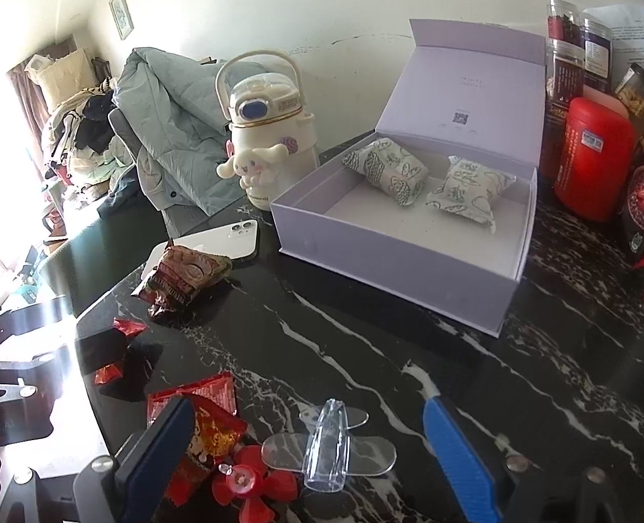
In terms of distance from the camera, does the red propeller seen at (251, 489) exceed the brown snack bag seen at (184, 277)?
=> No.
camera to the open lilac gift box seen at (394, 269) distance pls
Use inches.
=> Around 9.7 inches.
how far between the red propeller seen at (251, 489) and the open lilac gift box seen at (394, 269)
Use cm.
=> Around 18.9 centimeters.
